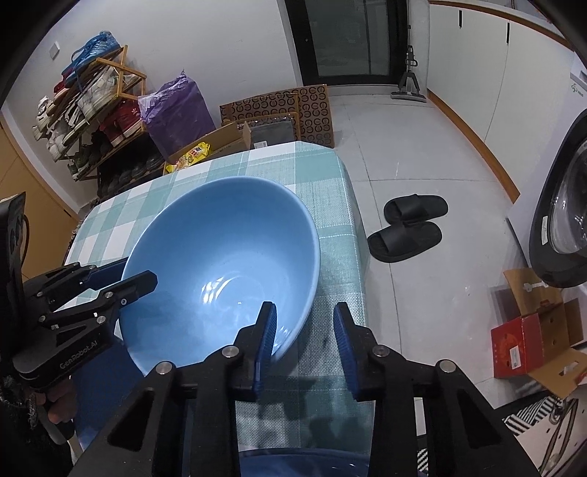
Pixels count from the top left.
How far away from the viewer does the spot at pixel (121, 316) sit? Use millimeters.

127

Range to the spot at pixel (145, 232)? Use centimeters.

16.6

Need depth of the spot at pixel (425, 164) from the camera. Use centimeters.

88.5

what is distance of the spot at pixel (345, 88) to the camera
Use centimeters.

130.6

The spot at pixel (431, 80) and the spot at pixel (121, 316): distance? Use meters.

1.936

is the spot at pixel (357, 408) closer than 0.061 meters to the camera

No

